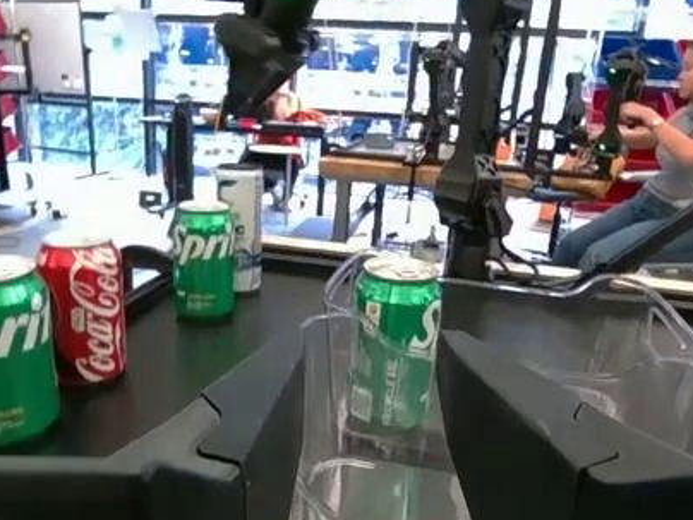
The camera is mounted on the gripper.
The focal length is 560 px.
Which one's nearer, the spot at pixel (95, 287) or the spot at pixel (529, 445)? The spot at pixel (529, 445).
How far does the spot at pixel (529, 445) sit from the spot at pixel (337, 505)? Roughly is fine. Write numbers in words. Thirty-two centimetres.
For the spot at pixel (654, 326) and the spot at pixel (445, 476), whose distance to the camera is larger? The spot at pixel (654, 326).
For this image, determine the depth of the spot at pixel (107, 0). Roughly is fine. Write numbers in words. Four hundred seventy-seven centimetres.
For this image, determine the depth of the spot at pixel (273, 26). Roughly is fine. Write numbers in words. Fifty-four centimetres.
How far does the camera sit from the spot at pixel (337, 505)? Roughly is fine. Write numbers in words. Thirty-six centimetres.
